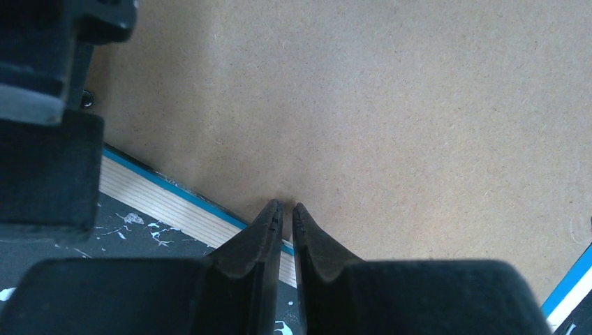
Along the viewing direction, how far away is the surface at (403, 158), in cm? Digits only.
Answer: 15.5
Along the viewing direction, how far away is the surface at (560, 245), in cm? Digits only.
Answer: 18.6
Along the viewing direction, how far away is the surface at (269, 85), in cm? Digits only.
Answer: 13.7
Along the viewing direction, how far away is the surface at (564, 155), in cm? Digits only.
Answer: 17.1
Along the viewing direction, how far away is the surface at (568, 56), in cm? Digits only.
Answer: 16.1
